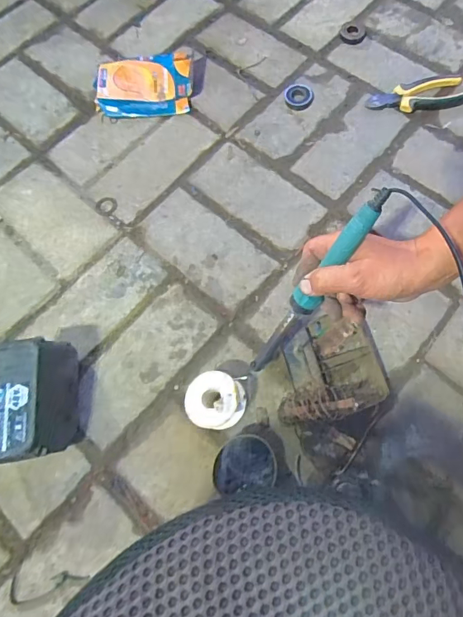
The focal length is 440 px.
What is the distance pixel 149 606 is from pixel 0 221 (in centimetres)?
53.6

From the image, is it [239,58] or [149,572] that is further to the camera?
[239,58]

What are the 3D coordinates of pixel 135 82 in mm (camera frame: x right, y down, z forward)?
(-141, -353, 665)

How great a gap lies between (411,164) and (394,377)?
11.73 inches

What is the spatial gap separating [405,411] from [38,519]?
0.394 meters

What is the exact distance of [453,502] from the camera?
0.447 meters

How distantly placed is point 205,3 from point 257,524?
78.4cm

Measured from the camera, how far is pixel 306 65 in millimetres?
631

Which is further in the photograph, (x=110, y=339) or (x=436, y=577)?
(x=110, y=339)

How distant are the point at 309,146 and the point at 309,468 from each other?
0.416 metres

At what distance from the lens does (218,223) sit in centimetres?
58.8

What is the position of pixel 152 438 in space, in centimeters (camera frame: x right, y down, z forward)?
(-7.5, 13.3, 53.5)

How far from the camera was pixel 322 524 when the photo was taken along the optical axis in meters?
0.274

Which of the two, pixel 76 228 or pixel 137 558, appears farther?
pixel 76 228

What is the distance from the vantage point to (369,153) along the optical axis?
57.6cm

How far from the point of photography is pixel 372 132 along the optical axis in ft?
1.904

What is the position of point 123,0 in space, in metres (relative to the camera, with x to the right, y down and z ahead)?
(-0.184, -0.542, 0.735)

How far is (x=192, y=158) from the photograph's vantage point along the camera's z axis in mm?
629

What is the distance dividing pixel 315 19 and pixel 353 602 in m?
0.762

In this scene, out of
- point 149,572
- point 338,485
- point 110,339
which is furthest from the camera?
point 110,339

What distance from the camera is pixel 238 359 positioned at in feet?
1.764

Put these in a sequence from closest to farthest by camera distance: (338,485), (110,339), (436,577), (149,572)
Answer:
1. (436,577)
2. (149,572)
3. (338,485)
4. (110,339)

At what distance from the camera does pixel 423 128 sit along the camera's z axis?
1.858 feet
